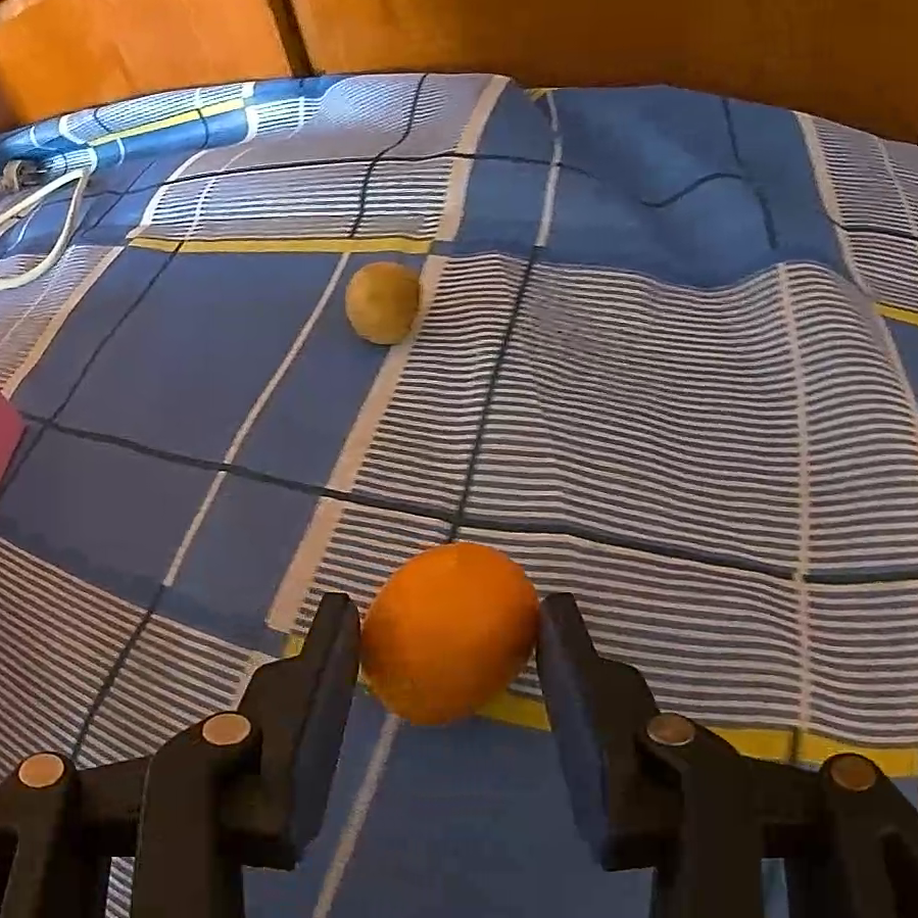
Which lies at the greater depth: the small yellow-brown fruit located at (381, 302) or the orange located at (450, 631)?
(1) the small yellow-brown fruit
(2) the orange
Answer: 1
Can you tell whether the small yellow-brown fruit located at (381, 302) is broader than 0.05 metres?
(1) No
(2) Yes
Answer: 1
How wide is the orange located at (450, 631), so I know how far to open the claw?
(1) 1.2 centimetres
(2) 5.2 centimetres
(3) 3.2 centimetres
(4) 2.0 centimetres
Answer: 3
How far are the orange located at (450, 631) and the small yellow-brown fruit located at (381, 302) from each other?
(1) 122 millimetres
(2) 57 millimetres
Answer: 1
